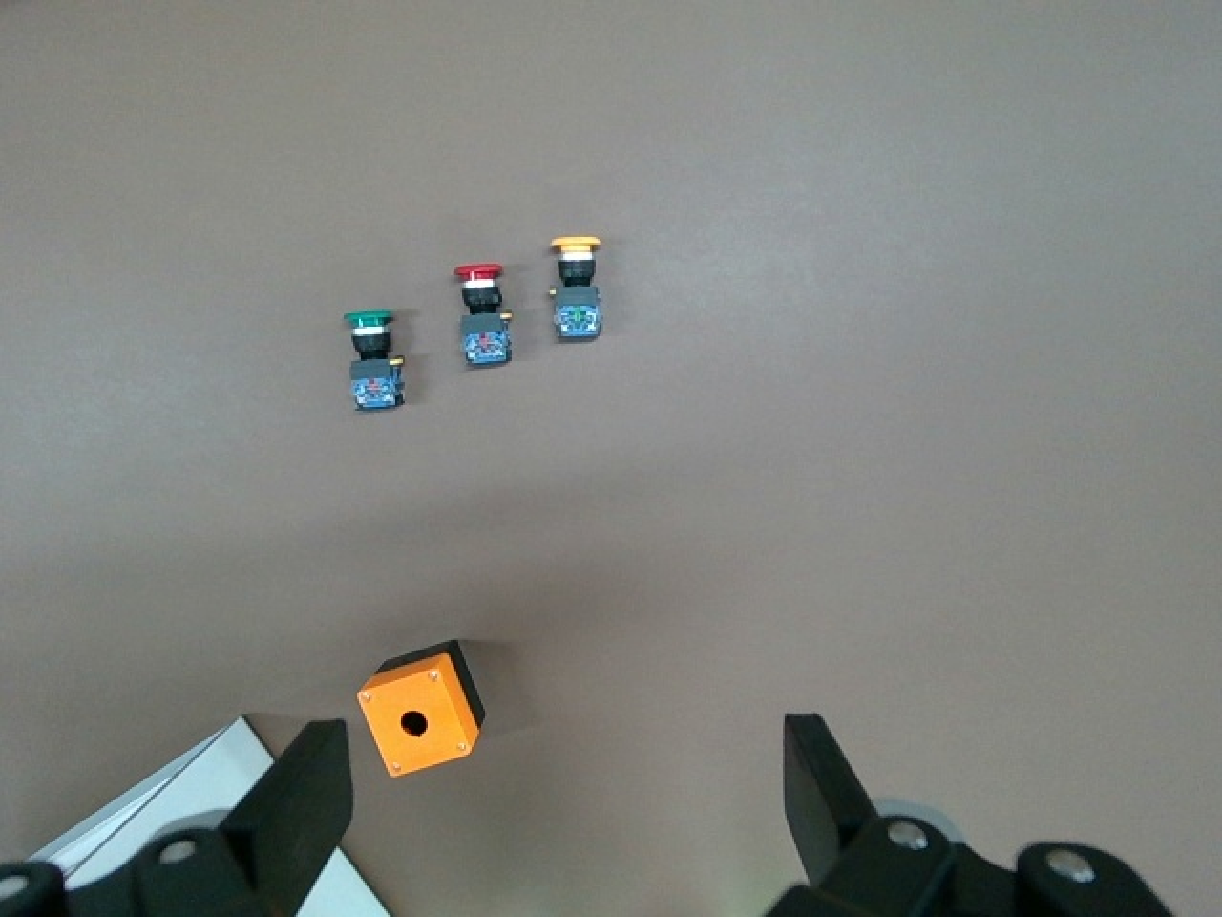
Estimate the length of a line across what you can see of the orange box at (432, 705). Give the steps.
Physical size ≈ 8.9 cm
Edges: (371, 729), (474, 689)
Size in pixels = √((474 − 371)² + (729 − 689)²) = 110 px
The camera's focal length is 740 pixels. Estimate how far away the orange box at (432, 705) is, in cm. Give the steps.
Distance from the camera = focal length × physical size ÷ size in pixels = 740 × 8.9 ÷ 110 = 59.9 cm
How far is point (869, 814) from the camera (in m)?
0.113
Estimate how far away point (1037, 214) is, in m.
0.589
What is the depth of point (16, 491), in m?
0.642
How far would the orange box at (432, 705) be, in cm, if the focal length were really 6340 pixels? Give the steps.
Distance from the camera = focal length × physical size ÷ size in pixels = 6340 × 8.9 ÷ 110 = 513.0 cm
